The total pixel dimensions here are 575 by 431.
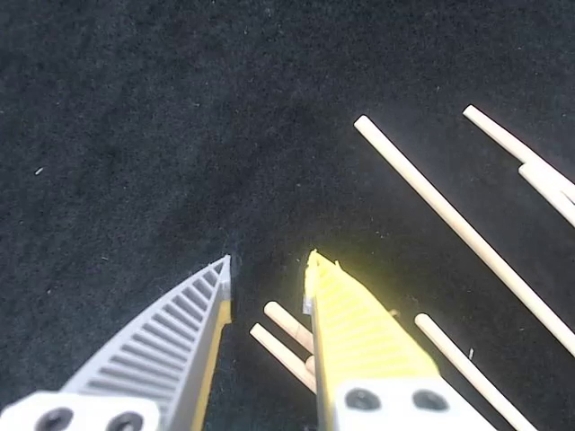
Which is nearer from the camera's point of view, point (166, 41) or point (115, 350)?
point (115, 350)

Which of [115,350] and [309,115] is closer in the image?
[115,350]

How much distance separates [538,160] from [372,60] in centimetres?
7.9

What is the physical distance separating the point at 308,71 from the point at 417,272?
3.56 inches

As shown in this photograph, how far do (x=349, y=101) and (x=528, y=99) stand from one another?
0.076 meters

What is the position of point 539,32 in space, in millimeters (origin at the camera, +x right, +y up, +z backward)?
(114, 77, -177)

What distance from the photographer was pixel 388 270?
0.157m

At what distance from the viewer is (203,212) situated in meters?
0.153

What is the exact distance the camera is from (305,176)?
159 mm

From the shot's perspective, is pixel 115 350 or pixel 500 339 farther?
pixel 500 339

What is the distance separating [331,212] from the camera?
158 mm

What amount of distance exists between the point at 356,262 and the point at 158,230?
75mm

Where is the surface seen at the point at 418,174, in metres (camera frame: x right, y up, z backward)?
(0.056, 0.014, -0.163)

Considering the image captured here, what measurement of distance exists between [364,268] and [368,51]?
0.290 feet

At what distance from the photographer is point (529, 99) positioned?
17.2 centimetres

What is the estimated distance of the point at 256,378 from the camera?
0.480 feet

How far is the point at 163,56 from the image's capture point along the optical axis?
16.1 cm

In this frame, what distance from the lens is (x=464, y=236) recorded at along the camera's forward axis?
0.529 feet

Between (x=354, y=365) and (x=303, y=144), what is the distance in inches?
3.71

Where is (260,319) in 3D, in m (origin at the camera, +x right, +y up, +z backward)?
(-0.006, -0.040, -0.149)

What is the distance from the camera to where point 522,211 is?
6.48 inches
